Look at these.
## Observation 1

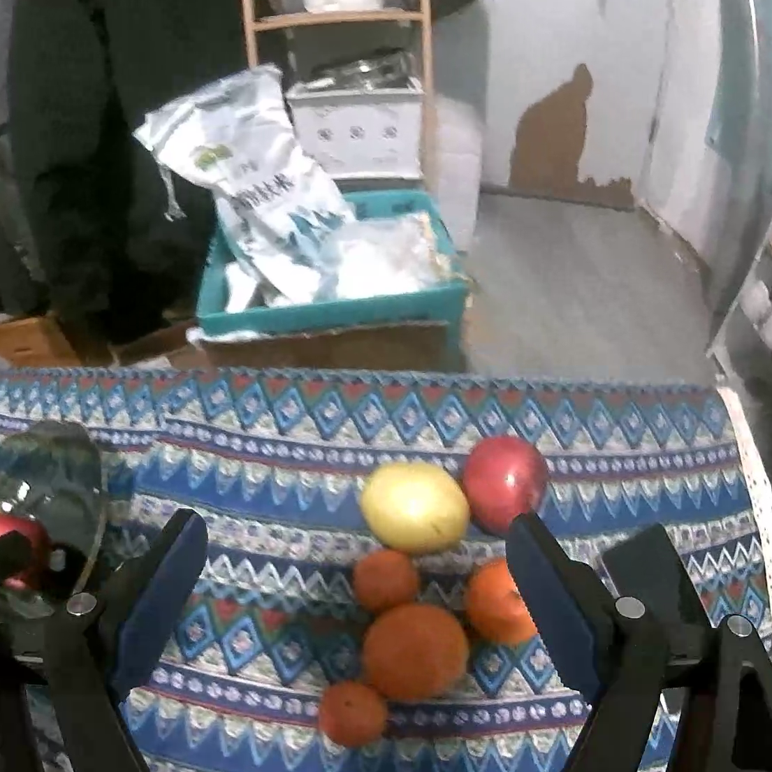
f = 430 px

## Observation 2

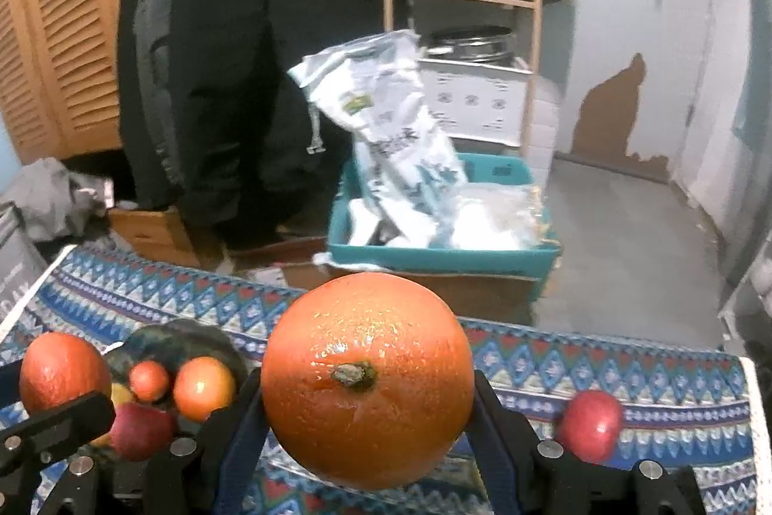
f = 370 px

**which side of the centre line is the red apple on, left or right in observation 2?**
right

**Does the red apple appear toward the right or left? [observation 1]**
right

